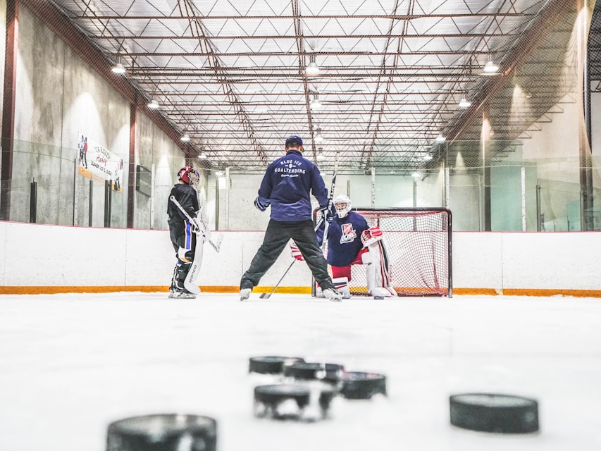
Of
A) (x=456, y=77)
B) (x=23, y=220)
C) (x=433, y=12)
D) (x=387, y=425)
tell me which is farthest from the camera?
(x=456, y=77)

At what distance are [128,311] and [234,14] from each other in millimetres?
10063

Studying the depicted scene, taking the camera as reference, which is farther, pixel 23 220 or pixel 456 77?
pixel 456 77

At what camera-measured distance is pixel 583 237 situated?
7915 mm

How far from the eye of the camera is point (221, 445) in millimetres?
934

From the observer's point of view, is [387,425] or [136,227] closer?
[387,425]

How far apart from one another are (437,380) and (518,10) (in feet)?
44.1

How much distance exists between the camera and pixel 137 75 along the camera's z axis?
1607 cm

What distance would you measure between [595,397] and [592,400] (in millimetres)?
46

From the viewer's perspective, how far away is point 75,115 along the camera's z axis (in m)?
13.0

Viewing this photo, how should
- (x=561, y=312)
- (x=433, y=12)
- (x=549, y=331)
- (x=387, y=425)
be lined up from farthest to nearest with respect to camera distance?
(x=433, y=12)
(x=561, y=312)
(x=549, y=331)
(x=387, y=425)

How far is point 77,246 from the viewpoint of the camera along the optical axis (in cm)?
777

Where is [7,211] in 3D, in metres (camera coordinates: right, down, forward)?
(-3.59, -0.18, 7.09)

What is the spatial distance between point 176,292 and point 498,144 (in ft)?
20.3

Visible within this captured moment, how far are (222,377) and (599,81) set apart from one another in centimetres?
1929

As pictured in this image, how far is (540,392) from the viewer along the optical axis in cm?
141

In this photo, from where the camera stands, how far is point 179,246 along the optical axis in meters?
6.45

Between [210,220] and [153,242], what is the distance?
34.2 inches

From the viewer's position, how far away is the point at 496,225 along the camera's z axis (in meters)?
8.32

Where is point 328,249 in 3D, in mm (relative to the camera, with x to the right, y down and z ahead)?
(328, 275, 6771)

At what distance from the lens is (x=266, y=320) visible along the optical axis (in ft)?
11.3

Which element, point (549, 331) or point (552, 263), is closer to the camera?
point (549, 331)

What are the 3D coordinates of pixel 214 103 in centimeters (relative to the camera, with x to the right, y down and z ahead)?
(-281, -397, 1894)
